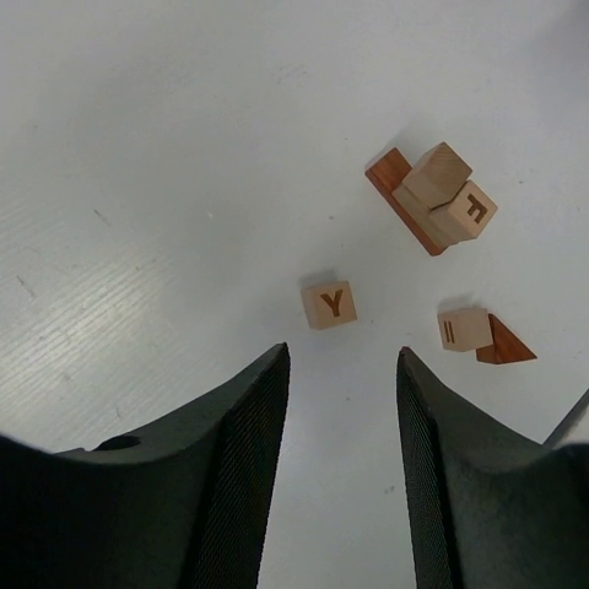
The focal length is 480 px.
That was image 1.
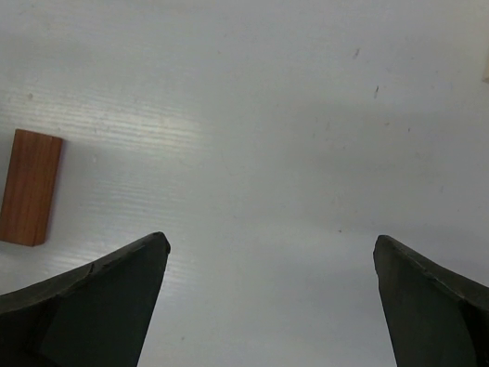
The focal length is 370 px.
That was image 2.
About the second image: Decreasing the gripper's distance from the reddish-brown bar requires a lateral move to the left.
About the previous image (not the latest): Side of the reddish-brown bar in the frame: right.
